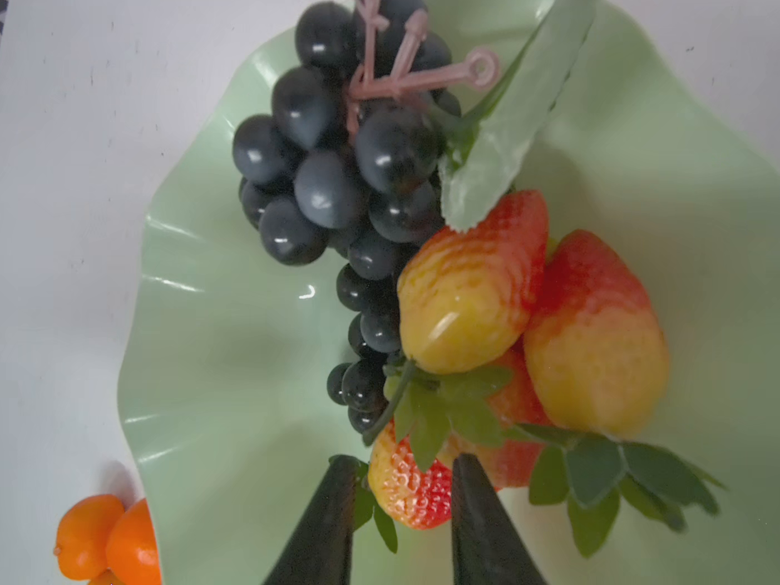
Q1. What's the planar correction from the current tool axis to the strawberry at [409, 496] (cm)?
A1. Right by 1.0 cm, down by 3.7 cm.

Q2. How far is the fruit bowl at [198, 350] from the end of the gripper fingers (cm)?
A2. 11.8 cm.

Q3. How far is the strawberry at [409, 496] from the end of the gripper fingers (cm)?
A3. 4.2 cm.

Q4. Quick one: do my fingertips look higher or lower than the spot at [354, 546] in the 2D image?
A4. Higher.

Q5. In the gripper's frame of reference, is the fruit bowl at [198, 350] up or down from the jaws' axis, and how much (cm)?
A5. Down by 2.9 cm.

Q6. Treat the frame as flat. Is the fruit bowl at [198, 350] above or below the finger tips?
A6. Above.

